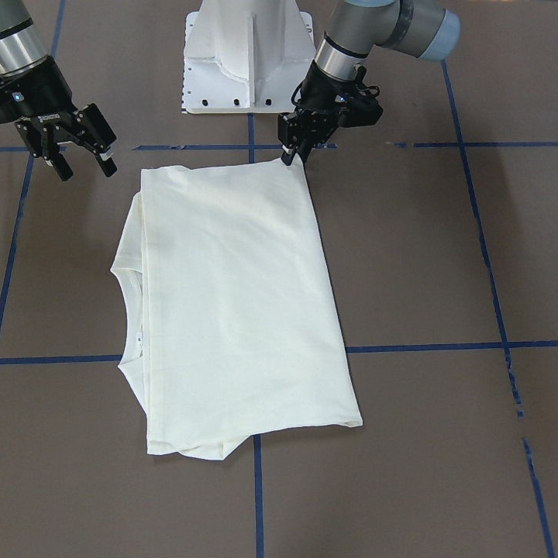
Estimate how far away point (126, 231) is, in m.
0.899
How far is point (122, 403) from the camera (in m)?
0.791
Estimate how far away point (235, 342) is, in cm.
83.0
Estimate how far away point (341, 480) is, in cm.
76.0
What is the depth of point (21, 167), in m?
0.961
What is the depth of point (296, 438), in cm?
78.3
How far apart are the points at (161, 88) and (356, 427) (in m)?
0.734
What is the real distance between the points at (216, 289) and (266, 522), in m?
0.358
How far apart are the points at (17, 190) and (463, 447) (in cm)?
85.1
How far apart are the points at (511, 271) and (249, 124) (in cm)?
54.5
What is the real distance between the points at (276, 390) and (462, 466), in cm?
29.1
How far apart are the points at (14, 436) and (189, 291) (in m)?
0.326
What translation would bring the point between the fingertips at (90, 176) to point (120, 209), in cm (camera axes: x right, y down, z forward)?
1.1, 3.6, 11.0
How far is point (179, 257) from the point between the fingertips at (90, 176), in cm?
18.6
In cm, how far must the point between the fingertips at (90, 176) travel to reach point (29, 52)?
19.0
